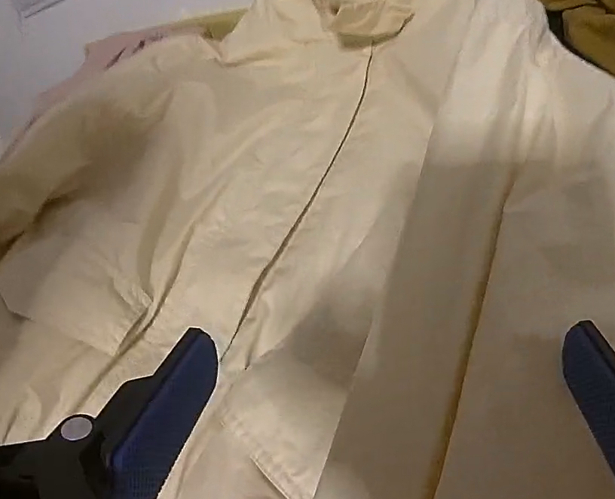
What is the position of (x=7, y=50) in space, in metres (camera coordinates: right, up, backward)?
(-0.639, 0.379, -0.765)

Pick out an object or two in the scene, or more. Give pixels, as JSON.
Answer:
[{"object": "cream jacket", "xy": [309, 207]}]

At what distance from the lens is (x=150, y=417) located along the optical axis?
0.080m

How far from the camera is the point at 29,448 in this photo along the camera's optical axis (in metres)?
0.067

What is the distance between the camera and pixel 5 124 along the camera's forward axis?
102.1 centimetres

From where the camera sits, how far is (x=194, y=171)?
0.340 meters

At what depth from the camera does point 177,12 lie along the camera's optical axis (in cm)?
52.1

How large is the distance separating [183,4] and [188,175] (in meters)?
0.303

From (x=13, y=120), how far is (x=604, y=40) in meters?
1.212

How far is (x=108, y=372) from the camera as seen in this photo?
0.726 feet

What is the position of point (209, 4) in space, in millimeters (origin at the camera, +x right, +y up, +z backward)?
(-125, 282, -495)

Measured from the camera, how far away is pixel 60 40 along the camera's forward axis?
0.668 m

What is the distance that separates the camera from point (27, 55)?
29.35 inches
